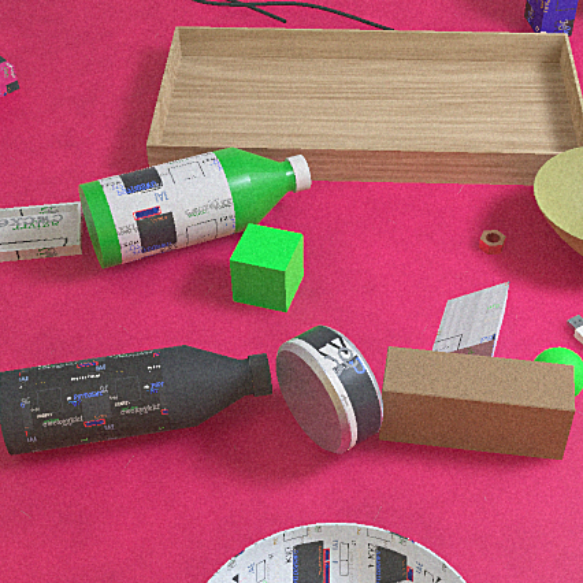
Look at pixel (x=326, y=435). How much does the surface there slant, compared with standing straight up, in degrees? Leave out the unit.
0
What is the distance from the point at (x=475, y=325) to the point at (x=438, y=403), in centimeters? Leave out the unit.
10.9
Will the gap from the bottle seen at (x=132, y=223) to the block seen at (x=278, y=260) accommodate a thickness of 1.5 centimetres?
yep
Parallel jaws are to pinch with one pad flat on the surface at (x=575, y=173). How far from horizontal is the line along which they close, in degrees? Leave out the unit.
36
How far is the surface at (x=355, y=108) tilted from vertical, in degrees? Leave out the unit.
90
